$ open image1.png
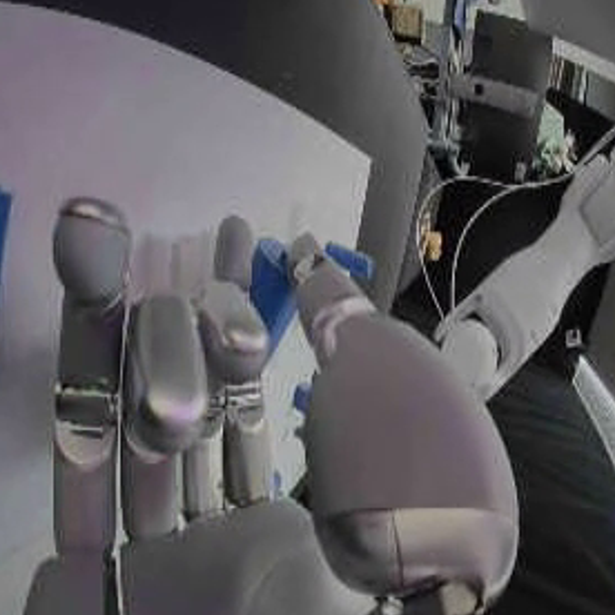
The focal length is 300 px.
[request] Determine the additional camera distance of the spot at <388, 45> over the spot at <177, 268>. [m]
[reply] Looks like 0.174 metres.
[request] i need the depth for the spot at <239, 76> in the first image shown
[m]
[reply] Close to 0.135 metres.
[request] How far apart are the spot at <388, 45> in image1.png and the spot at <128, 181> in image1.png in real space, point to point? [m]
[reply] Roughly 0.340 metres in a straight line.
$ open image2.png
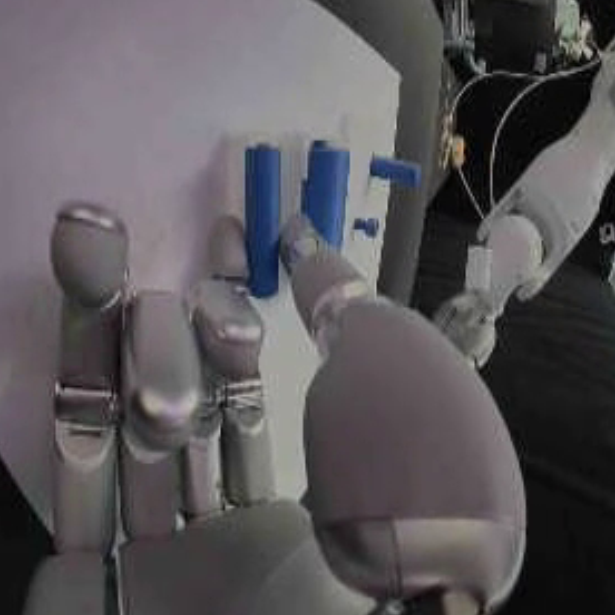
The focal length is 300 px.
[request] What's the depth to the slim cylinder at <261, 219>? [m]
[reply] Close to 0.118 metres.
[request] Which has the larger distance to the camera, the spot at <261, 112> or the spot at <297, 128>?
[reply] The spot at <297, 128> lies farther out.
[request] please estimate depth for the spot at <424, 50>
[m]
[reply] Maybe 0.386 metres.
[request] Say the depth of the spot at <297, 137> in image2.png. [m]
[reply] Looks like 0.155 metres.
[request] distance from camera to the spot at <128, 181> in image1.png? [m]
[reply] Maybe 0.098 metres.
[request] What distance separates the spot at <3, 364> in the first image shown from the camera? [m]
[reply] Its depth is about 0.067 metres.
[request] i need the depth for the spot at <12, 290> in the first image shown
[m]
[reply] About 0.067 metres.
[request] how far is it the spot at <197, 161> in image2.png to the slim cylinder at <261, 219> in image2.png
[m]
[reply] Estimated: 0.032 metres.
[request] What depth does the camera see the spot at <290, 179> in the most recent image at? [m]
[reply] Approximately 0.158 metres.
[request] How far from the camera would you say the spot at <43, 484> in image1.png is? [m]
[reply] Close to 0.087 metres.
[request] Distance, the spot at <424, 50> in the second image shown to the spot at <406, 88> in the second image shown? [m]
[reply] 0.129 metres
